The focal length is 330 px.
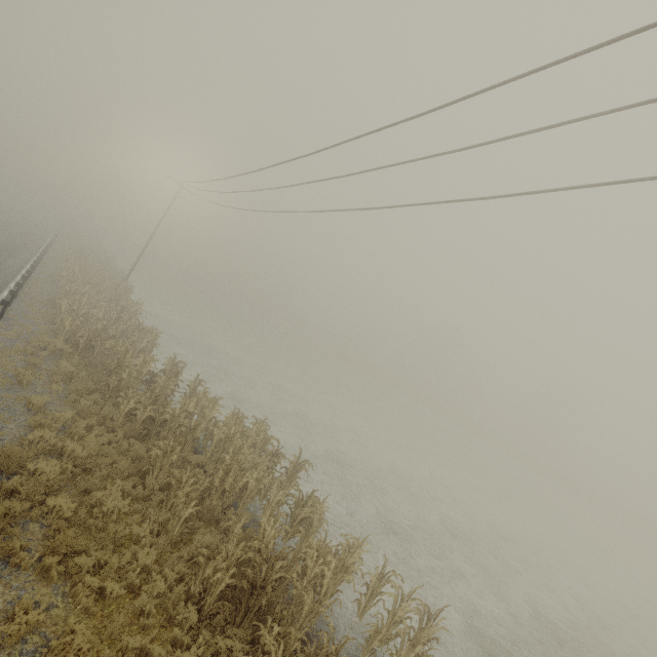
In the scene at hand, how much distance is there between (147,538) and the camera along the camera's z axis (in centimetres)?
781

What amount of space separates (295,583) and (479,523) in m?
17.5

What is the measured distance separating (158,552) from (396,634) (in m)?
6.45

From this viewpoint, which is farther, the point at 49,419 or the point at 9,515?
the point at 49,419

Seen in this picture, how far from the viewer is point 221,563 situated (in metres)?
7.12

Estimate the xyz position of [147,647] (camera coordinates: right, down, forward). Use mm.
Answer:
(-3230, 5682, 5855)

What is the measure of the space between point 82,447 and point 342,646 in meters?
8.33

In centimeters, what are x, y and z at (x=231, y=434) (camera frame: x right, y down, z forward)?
(-363, 398, 1230)

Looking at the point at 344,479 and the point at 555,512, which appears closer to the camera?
the point at 344,479

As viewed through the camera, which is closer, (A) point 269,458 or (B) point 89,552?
(B) point 89,552

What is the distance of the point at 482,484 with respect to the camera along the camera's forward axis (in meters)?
31.1

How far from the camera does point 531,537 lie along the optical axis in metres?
22.7

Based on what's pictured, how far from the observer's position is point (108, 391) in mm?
12797

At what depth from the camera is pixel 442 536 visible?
1630 cm

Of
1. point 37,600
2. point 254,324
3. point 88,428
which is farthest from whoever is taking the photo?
point 254,324

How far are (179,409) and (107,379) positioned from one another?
11.5 ft

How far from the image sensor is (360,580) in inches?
420

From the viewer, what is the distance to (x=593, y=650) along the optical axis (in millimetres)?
13109

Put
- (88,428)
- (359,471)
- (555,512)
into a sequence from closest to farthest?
(88,428) → (359,471) → (555,512)
